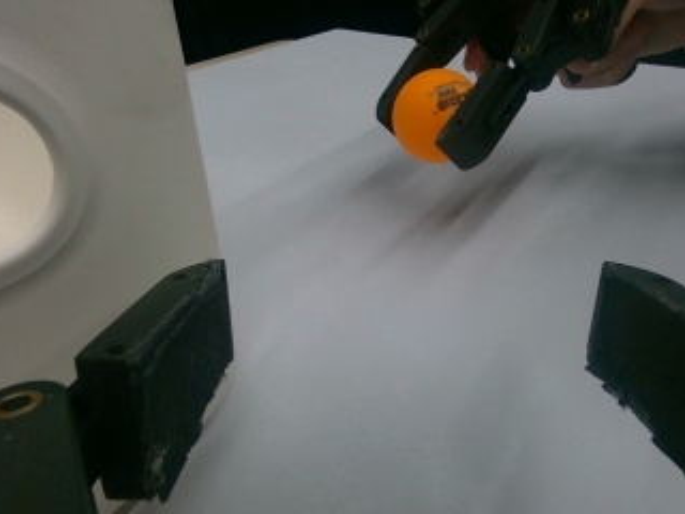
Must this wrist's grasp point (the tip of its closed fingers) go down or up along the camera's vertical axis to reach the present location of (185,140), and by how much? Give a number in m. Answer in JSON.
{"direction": "up", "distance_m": 0.035}

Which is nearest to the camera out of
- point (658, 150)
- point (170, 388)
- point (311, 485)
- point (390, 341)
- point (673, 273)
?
point (170, 388)

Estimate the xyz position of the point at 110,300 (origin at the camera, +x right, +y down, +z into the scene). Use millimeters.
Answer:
(-50, 9, 103)

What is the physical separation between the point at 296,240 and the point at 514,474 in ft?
0.485

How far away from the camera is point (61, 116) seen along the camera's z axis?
8.1cm

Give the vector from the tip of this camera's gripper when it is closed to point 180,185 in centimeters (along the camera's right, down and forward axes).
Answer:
(-5.6, -2.5, 0.2)

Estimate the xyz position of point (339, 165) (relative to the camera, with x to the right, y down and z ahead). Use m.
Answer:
(-0.002, -0.060, 0.307)

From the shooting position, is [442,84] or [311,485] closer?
[311,485]

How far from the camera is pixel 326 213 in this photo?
0.854 feet

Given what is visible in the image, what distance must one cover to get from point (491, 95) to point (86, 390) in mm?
170

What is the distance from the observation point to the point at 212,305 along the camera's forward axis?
0.083 m

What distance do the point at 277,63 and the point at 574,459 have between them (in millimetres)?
483

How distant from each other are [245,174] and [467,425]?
0.212 metres

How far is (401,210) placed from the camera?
0.258m

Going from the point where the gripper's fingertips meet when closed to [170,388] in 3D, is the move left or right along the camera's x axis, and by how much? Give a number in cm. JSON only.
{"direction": "left", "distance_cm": 4.1}

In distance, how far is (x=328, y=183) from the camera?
0.944 ft

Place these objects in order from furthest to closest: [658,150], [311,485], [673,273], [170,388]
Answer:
[658,150] → [673,273] → [311,485] → [170,388]

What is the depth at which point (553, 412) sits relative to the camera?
15.1 centimetres

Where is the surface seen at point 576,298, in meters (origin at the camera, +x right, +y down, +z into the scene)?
(0.101, 0.018, 0.194)

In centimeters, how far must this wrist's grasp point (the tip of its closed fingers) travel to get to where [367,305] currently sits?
8.6

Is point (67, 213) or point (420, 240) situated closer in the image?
point (67, 213)

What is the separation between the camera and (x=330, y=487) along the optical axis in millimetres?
135

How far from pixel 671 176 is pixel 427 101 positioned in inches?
7.53

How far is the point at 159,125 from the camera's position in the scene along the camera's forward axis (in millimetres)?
104

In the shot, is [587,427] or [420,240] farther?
[420,240]

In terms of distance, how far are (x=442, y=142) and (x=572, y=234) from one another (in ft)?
0.320

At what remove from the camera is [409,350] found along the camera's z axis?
17.6 cm
